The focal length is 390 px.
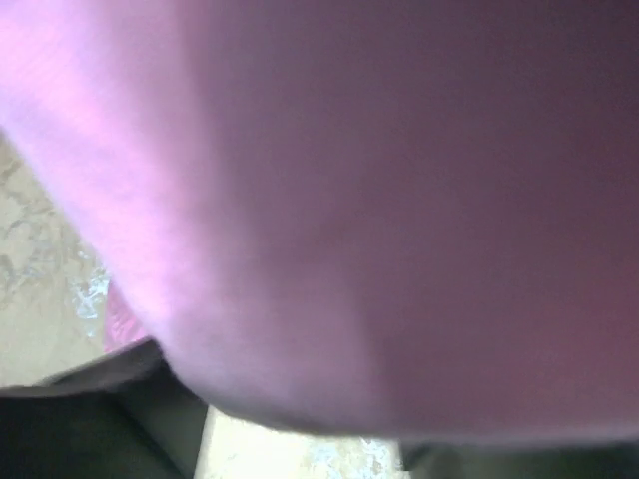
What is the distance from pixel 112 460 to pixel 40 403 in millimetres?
20

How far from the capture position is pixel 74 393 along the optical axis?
0.206 feet

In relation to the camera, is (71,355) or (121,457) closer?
(121,457)

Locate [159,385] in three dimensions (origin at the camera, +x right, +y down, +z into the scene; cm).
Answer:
(-3.5, 3.0, 8.1)

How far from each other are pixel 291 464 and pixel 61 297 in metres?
0.206

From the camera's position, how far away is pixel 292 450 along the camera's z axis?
27.3 centimetres

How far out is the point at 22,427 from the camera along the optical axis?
0.045 m

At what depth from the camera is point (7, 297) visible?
0.284 m

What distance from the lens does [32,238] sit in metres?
0.285

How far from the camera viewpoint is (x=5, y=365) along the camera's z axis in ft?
0.929

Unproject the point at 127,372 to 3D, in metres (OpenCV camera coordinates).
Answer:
(-0.041, 0.027, 0.079)

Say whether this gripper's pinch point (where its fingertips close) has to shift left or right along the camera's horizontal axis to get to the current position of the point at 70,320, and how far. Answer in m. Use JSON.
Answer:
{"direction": "left", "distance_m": 0.179}

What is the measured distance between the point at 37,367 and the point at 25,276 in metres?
0.067

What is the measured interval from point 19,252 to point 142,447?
288mm

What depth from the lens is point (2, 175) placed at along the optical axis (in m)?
0.287

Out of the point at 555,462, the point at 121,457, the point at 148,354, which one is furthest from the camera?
the point at 148,354

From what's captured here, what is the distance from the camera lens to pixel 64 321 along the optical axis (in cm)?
28.2

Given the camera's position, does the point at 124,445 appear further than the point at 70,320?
No

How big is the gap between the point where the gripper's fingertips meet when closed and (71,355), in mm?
229

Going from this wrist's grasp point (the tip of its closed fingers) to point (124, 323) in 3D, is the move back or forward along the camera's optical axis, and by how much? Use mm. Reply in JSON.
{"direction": "forward", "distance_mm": 132}

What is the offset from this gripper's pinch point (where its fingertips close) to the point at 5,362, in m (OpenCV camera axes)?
(-0.227, 0.063, 0.135)

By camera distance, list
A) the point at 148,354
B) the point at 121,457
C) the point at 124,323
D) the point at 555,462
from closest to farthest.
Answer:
the point at 555,462 → the point at 121,457 → the point at 148,354 → the point at 124,323

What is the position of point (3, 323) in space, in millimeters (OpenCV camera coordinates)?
(-238, 60, 284)

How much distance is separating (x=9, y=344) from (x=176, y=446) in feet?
0.913

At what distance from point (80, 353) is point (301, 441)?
0.567 feet

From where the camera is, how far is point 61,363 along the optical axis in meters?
0.282
